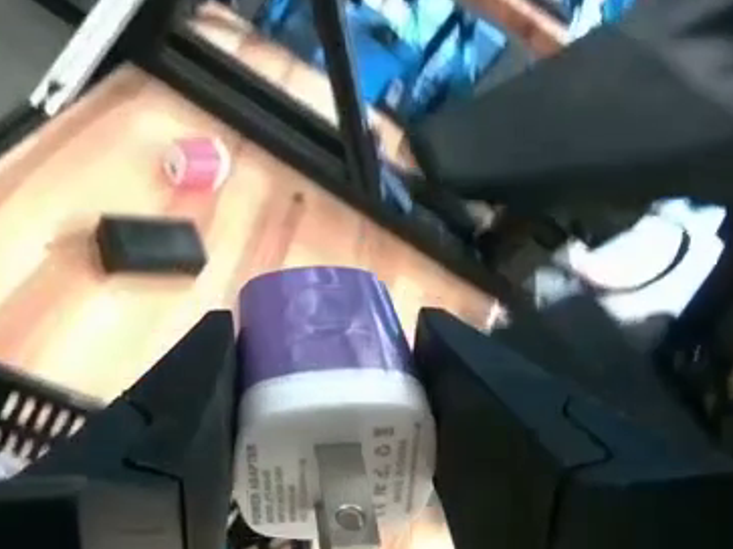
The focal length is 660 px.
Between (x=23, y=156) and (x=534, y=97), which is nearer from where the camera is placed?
(x=534, y=97)

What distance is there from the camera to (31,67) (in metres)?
1.659

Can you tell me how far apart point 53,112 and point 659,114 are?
42.5 cm

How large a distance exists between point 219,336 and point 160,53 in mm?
470

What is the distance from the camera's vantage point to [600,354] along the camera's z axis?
0.512ft

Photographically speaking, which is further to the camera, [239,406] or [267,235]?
[267,235]

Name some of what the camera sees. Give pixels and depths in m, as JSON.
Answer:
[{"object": "purple-and-white plug block", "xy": [322, 380], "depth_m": 0.093}]

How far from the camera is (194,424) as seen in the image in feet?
0.223

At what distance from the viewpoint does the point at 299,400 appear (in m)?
0.091

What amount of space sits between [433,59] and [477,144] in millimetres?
2401

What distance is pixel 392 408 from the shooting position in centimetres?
9.3

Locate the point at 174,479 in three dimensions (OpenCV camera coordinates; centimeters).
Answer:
(-1.8, 1.9, 5.9)

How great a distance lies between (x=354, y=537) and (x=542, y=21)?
4.843ft

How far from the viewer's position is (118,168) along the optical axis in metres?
0.422

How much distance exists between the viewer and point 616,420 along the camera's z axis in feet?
0.243

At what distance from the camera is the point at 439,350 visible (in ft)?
0.310

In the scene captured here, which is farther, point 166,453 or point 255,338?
point 255,338

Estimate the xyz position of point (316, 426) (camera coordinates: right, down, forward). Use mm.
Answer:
(-7, 21, 92)
